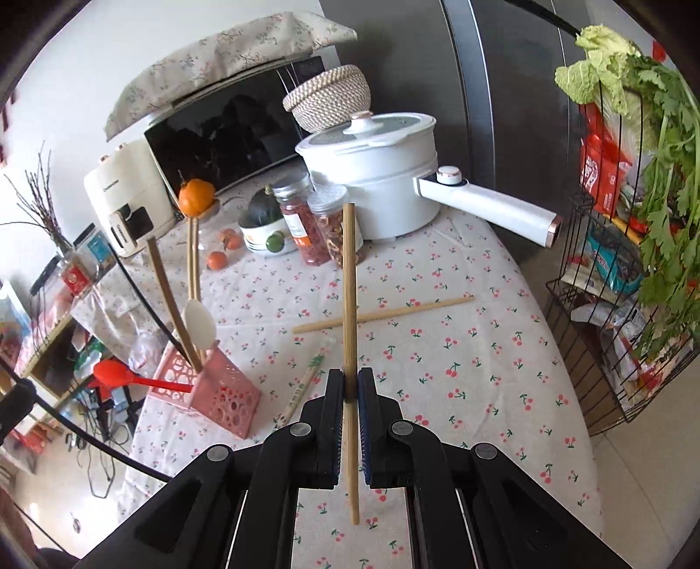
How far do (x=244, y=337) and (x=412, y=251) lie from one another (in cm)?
28.6

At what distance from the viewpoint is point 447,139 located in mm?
513

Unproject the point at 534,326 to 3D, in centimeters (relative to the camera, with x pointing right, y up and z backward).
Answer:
(21.2, -2.1, -26.2)

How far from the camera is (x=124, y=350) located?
2.160 feet

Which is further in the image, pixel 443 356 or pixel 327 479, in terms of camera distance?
pixel 443 356

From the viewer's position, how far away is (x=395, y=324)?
32.6 cm

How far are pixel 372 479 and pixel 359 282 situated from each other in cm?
33.5

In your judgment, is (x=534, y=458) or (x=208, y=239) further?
(x=208, y=239)

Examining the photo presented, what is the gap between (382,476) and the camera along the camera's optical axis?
0.209 ft

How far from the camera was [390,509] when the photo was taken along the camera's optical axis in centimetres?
18.5

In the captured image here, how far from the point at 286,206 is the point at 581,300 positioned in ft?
1.643

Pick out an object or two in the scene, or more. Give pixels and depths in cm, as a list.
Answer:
- pink basket [219, 394]: 23.6 cm

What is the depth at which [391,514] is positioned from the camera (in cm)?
18.1

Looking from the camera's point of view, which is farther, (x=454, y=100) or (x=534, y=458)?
(x=454, y=100)

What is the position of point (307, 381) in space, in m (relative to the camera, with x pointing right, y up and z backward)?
(-0.051, -0.084, -0.296)

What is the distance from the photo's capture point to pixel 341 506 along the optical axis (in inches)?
7.72

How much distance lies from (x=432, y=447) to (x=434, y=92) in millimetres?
666

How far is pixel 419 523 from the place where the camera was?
1.75 inches
